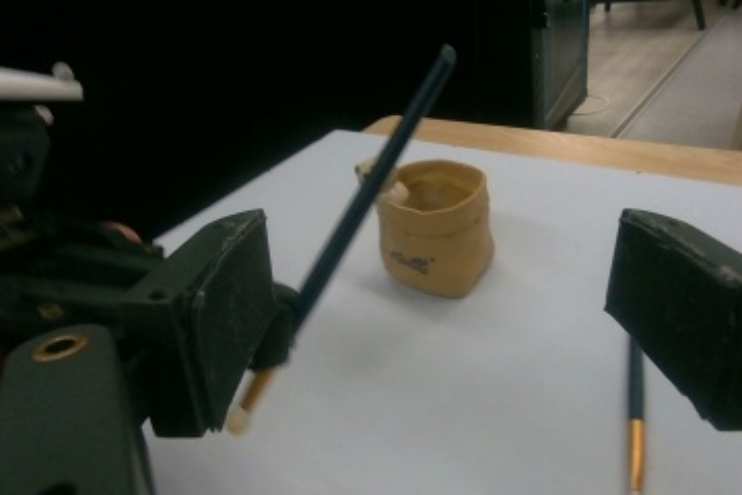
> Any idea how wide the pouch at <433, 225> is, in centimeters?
Roughly 7.6 cm.
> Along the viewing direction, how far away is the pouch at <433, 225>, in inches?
Depth: 11.2 in.
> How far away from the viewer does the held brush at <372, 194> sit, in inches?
The held brush at <372, 194> sits about 5.8 in away.
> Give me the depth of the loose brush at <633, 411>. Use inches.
I'd say 8.9 in.
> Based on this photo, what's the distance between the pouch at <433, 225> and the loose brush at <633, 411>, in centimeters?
They're about 15.0 cm apart.
